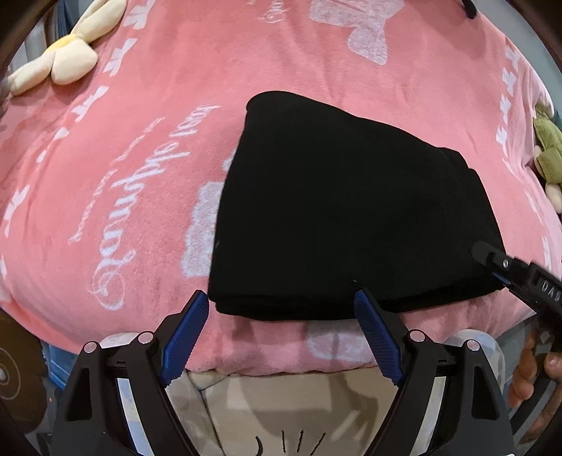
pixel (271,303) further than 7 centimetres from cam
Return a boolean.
True
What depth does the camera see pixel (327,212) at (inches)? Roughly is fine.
5 inches
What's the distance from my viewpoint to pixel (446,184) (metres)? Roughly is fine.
0.16 metres
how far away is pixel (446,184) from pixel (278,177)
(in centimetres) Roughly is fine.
16 centimetres
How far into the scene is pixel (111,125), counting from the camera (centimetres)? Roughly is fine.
24 centimetres
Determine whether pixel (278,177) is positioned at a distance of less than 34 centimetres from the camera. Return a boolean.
True
